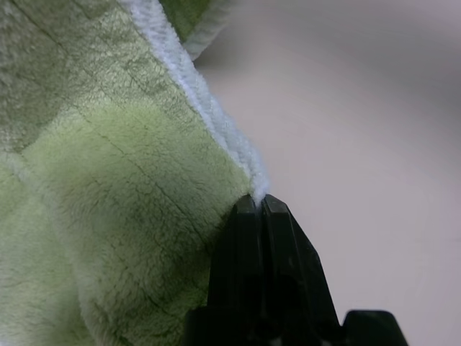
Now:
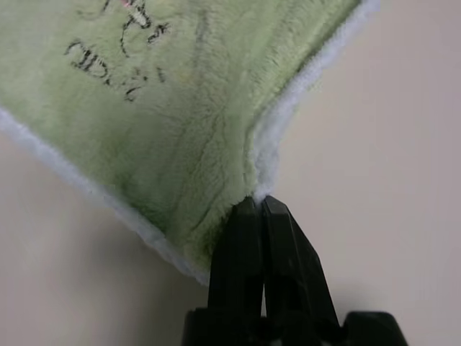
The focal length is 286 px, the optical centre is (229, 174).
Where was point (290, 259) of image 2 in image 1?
on the gripper
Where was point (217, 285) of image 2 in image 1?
on the gripper
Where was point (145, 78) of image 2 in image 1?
out of view
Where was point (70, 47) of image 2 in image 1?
out of view
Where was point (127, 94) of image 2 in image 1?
out of view
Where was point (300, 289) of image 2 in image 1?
on the gripper
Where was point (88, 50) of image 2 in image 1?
out of view
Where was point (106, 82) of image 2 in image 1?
out of view
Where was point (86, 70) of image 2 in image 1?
out of view
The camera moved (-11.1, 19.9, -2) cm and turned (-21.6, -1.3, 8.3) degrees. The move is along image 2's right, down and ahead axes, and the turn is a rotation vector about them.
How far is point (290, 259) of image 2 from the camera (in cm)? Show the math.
In image 1: it moves with the camera, so can't triangulate
Estimated depth ~ 7.5 cm
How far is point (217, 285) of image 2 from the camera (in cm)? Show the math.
In image 1: it moves with the camera, so can't triangulate
Estimated depth ~ 7.2 cm
